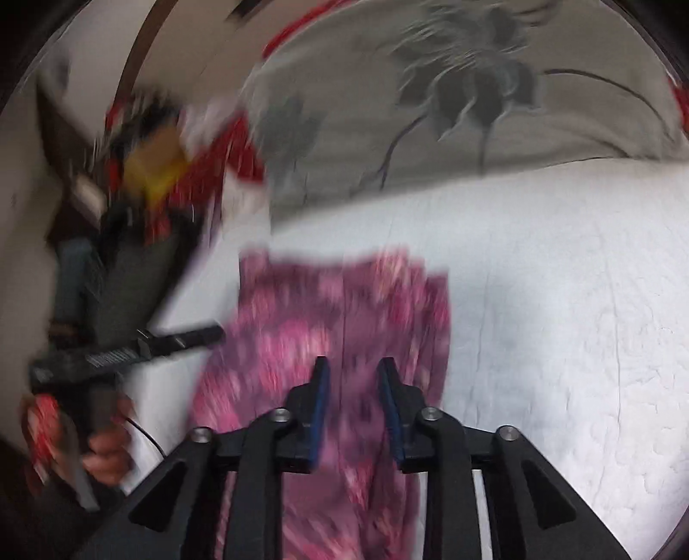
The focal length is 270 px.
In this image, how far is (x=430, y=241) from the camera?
21.5cm

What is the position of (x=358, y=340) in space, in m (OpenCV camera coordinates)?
(0.007, 0.030, 0.165)

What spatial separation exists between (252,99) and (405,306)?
383 millimetres

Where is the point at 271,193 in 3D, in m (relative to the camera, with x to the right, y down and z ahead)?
(-0.114, -0.150, 0.367)

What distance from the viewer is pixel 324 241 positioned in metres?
0.300

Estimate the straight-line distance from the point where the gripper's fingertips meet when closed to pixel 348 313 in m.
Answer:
0.054

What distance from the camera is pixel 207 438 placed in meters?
0.064

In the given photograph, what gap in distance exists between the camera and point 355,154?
0.906ft

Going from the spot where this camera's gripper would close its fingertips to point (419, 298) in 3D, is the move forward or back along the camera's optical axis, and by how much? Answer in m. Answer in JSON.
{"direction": "forward", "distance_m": 0.040}

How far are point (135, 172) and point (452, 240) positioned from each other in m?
0.962

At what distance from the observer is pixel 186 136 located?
0.544 m

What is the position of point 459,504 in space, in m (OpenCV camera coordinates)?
(0.025, 0.047, 0.041)

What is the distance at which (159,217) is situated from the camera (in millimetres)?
584

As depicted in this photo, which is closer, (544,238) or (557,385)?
(557,385)

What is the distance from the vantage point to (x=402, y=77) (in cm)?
20.2

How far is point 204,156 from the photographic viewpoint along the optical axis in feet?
1.942

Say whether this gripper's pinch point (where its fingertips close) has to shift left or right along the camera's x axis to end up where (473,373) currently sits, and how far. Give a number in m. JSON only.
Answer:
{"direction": "right", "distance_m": 0.076}

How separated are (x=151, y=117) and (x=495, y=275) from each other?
1079 millimetres

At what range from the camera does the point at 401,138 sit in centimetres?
24.1

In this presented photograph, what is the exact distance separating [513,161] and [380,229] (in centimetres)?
15.3

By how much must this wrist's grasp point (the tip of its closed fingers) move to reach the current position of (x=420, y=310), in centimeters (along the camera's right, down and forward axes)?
(4.5, -2.6, 3.6)

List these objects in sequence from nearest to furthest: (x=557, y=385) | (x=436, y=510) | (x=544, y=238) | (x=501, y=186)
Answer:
1. (x=436, y=510)
2. (x=557, y=385)
3. (x=544, y=238)
4. (x=501, y=186)

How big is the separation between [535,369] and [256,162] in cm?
61.6

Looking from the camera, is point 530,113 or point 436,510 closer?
point 436,510

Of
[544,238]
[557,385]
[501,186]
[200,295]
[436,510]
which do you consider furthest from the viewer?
[200,295]

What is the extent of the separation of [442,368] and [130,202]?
1.082 m

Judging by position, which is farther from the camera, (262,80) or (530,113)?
(262,80)
